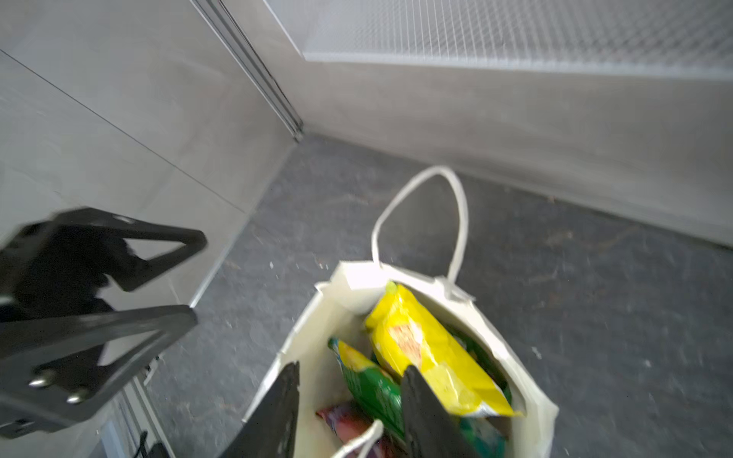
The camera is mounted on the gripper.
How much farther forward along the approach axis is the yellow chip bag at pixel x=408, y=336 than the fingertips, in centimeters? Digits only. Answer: 11.1
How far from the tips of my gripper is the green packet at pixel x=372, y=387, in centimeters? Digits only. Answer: 21.1
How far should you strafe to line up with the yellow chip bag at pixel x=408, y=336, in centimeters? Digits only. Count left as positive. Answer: -5.7
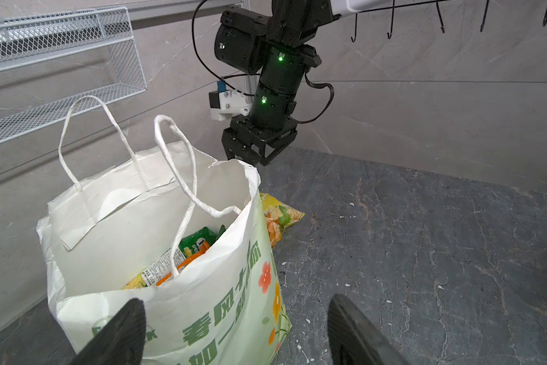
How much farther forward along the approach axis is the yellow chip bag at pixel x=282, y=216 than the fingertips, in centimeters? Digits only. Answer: 34.6
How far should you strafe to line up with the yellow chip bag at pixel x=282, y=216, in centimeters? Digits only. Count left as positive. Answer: -9.2
